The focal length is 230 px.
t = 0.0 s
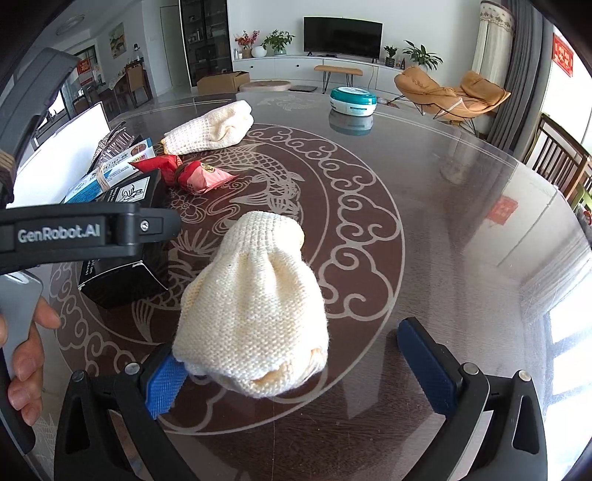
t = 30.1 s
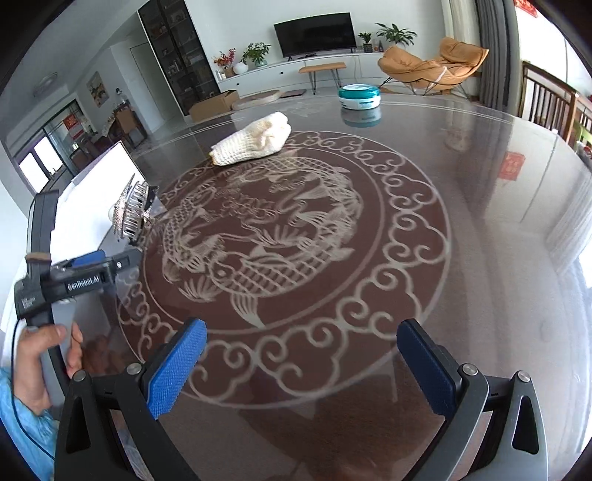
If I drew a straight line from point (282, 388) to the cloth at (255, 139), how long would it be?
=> About 261 mm
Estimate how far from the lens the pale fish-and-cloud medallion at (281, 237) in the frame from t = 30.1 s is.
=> About 187 mm
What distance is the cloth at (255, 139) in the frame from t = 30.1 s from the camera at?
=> About 251 mm
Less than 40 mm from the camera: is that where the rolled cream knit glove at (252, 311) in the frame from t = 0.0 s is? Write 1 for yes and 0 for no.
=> 0
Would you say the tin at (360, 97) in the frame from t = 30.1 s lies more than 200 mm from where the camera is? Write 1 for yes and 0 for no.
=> 1
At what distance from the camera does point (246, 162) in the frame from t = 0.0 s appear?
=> About 208 mm
